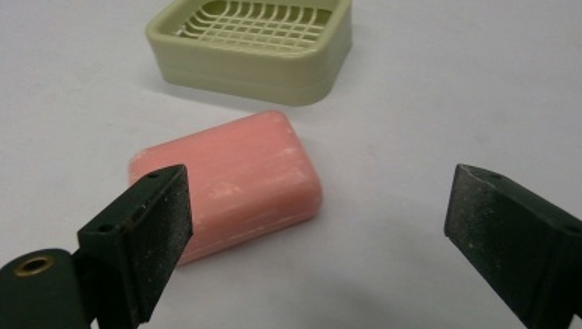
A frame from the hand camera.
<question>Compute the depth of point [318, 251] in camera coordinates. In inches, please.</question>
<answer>5.5 inches</answer>
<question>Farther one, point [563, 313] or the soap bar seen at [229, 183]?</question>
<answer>the soap bar seen at [229, 183]</answer>
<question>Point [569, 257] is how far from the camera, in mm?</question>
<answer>62 millimeters</answer>
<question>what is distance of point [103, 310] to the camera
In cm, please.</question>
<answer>6.6 centimeters</answer>
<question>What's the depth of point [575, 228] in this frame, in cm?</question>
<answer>6.2 centimeters</answer>
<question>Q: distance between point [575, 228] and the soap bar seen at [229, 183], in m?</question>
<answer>0.106 meters</answer>
